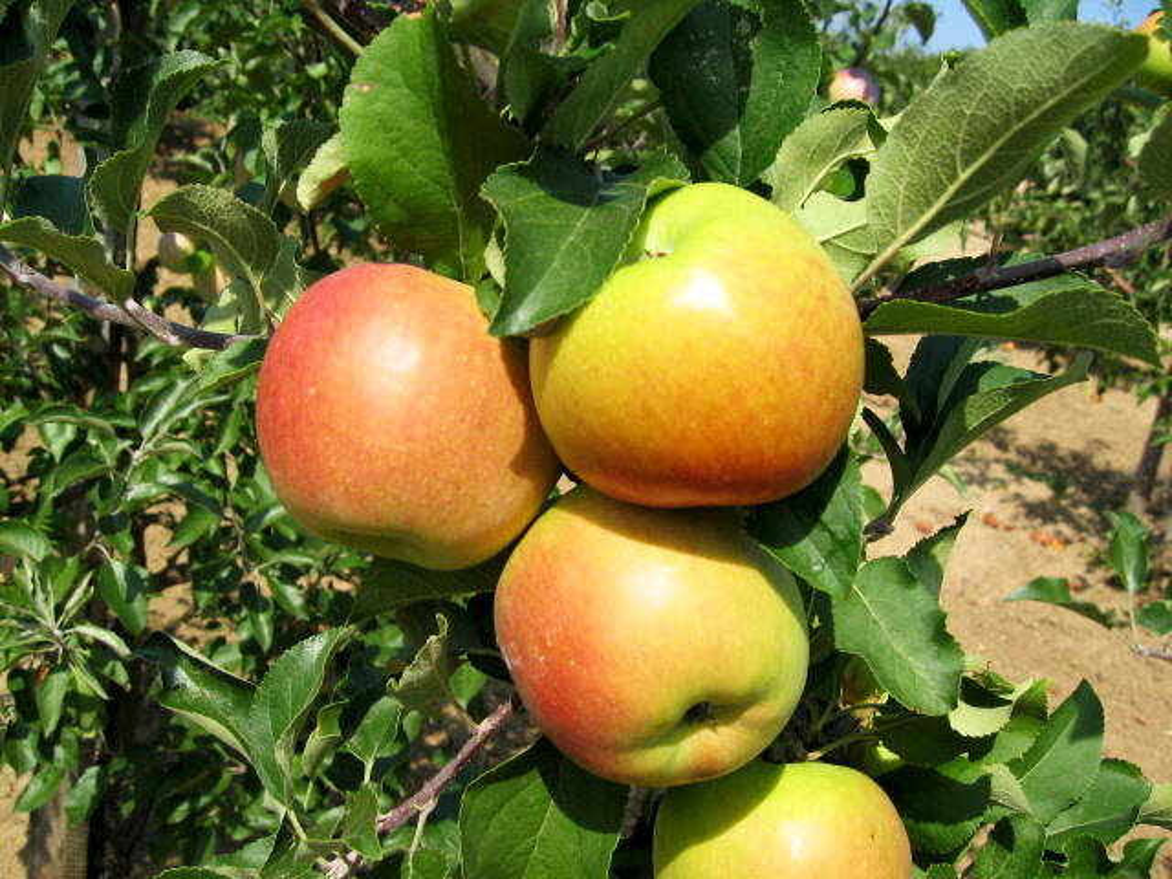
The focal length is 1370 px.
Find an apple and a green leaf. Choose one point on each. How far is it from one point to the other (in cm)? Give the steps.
Apple: at (705, 359), depth ≈ 31.0 cm
Green leaf: at (1030, 317), depth ≈ 32.2 cm
Difference in the image plane ≈ 7.8 cm
Depth difference = 32.2 - 31.0 = 1.2 cm
Straight-line distance = sqrt(difference in the image plane^2 + depth difference^2) = sqrt(7.8^2 + 1.2^2) = 7.9 cm
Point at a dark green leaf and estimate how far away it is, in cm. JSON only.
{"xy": [987, 129], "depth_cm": 32.0}
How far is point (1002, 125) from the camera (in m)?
0.317
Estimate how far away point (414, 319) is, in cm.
34.9
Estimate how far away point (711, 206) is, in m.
0.329
